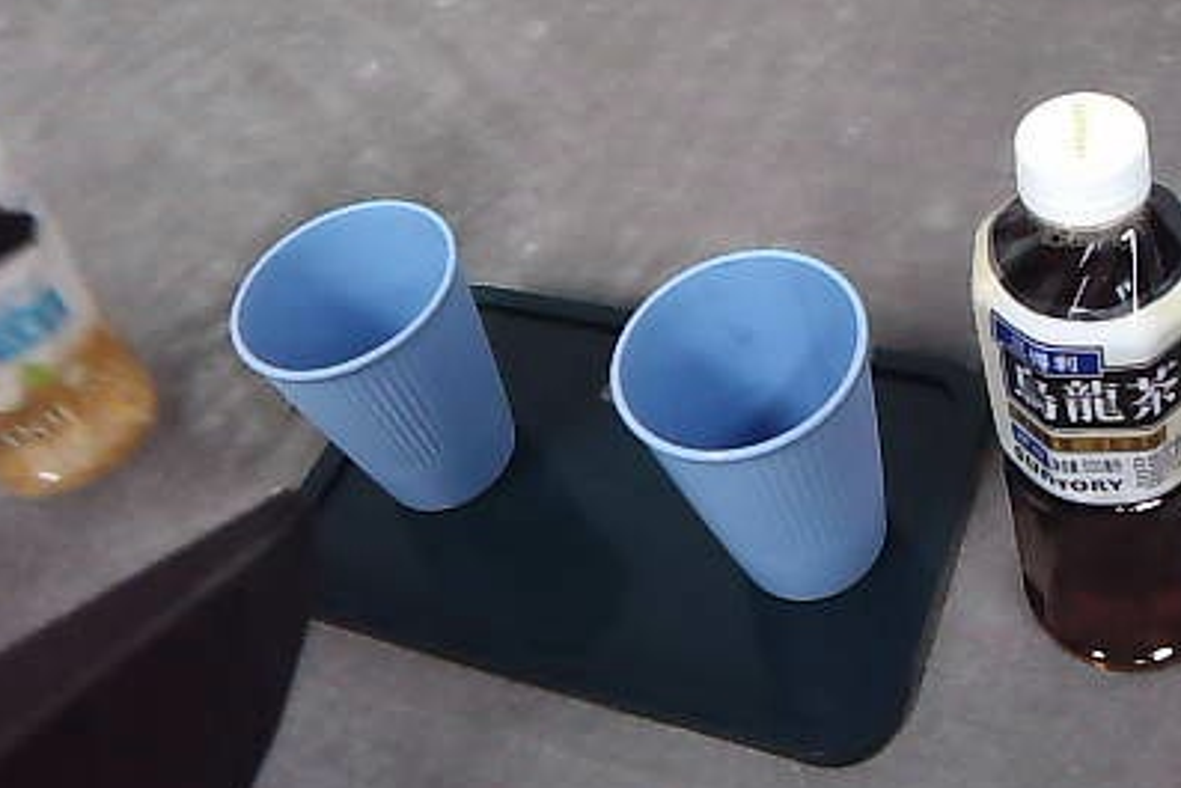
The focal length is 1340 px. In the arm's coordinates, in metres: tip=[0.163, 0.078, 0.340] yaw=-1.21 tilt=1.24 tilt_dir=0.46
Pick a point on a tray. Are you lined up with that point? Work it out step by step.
Tray: at (641, 643)
Spot straight below the gripper: below the picture
Error right in the picture ≈ -0.126 m
Error up in the picture ≈ 0.182 m
Picture right, in the arm's axes = (cos(yaw), sin(yaw)) = (cos(-1.21), sin(-1.21)) = (0.353, -0.936)
Picture up, in the arm's axes = (-sin(yaw), cos(yaw)) = (0.936, 0.353)
Move = error right · picture right + error up · picture up = -0.126 · (0.353, -0.936) + 0.182 · (0.936, 0.353) = (0.126, 0.182) m
Target = tip + move = (0.163, 0.078) + (0.126, 0.182) = (0.289, 0.260) m
Length of the move = √(0.126² + 0.182²) = 0.221 m
Lined up (within 0.02 m)? 0.221 ≥ 0.02, so no
